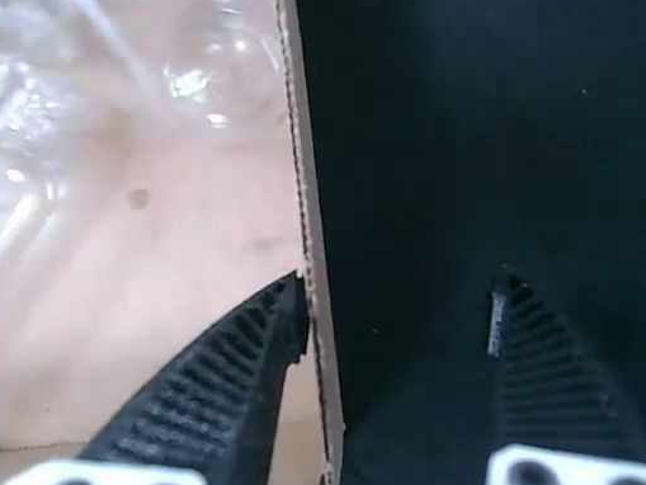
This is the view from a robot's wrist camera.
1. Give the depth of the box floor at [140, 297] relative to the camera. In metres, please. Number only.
0.167
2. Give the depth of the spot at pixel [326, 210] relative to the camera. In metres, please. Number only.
0.160
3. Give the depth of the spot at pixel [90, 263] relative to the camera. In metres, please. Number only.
0.168
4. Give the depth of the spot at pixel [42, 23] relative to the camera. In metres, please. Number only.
0.163
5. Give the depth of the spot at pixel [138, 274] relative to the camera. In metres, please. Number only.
0.166
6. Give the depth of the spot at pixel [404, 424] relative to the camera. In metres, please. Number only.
0.161
